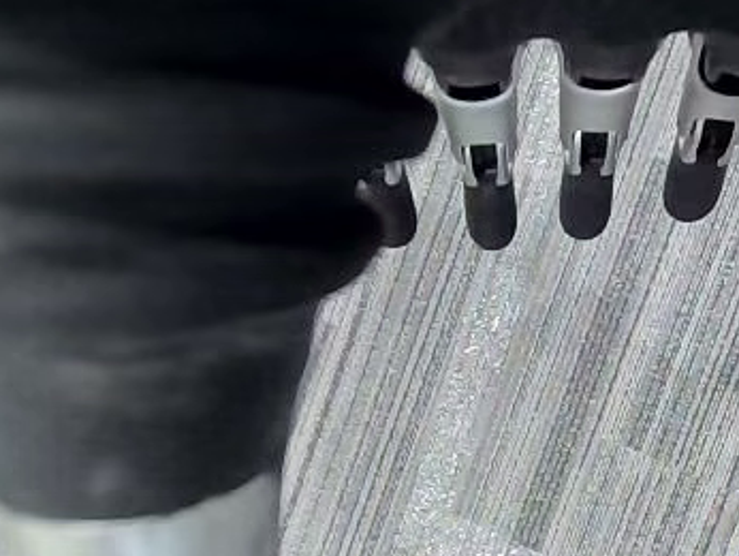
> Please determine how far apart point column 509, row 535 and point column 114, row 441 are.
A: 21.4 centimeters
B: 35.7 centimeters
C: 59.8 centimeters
C
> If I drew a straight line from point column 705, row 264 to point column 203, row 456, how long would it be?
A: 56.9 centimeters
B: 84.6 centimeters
A
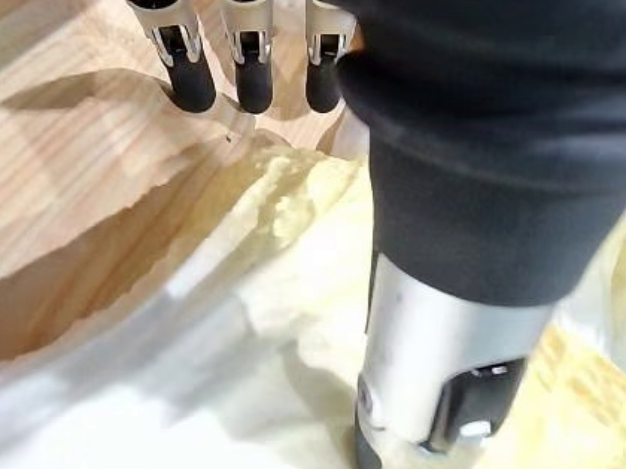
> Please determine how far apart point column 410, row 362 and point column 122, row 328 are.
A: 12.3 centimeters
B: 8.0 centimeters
B
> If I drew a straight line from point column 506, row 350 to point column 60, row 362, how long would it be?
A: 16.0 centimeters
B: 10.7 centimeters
B
